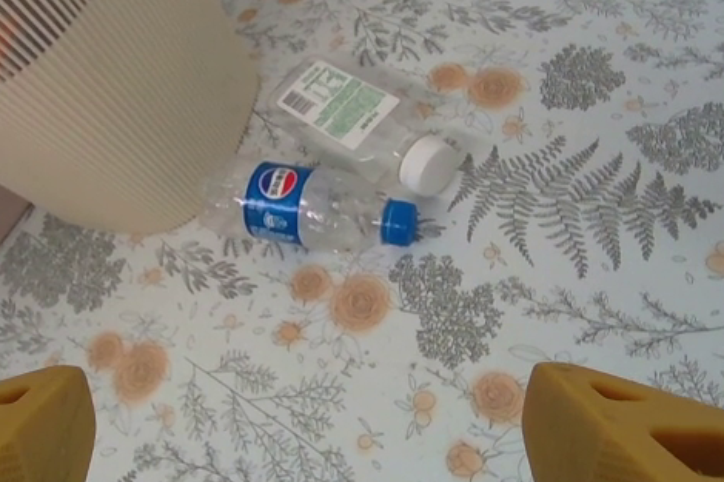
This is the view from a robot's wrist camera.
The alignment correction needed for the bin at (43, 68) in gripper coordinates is 159 mm left and 33 mm down.
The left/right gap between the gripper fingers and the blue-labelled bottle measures 4 mm right.
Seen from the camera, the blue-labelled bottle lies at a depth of 403 mm.
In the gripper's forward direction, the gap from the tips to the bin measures 289 mm.
